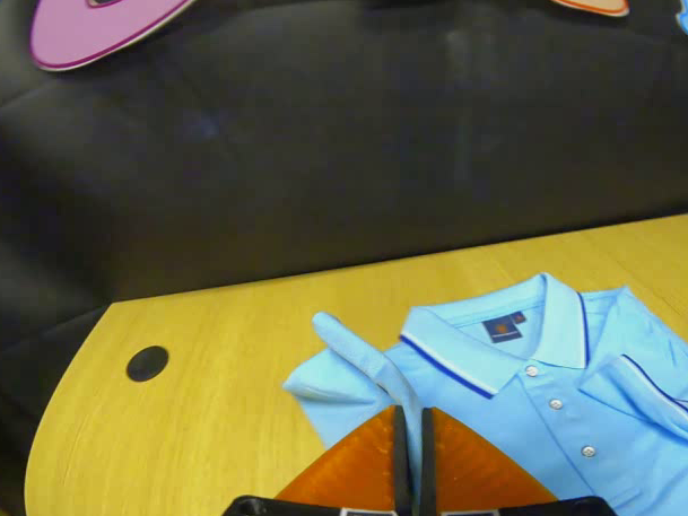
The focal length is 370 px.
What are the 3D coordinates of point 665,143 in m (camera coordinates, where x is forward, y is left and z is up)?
(0.319, -0.421, 0.187)

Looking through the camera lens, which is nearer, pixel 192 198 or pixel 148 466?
pixel 148 466

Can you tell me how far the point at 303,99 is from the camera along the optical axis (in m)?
0.306

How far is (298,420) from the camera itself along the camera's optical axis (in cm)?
23.4

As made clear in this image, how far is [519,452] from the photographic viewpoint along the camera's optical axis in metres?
0.176

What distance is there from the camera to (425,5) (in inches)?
9.98

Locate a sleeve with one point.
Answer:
[356,357]

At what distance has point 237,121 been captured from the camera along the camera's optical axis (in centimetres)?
31.4

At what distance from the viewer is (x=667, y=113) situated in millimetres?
294

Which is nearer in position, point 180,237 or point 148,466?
point 148,466

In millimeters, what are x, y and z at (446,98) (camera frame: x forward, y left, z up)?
(308, -92, 176)

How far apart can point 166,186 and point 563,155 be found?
1.429 feet

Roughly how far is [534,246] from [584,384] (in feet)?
0.756

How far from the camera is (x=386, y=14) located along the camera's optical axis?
260 mm

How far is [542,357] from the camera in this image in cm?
23.6

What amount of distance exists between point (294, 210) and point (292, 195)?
19mm

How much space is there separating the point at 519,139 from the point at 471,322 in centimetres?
22.4
